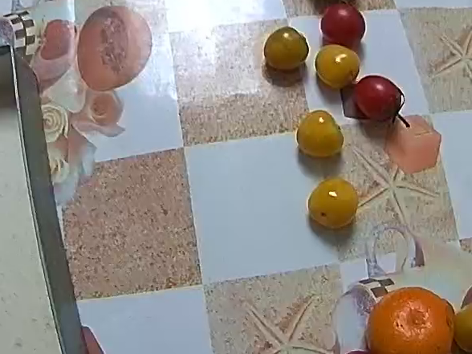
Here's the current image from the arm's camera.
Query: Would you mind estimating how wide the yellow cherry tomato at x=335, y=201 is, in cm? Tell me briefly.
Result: Around 2.2 centimeters across.
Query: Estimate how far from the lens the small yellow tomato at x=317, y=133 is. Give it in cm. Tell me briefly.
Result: The camera is 21.7 centimeters from the small yellow tomato at x=317, y=133.
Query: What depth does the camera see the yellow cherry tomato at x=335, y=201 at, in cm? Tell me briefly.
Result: It's roughly 21.2 centimeters from the lens.
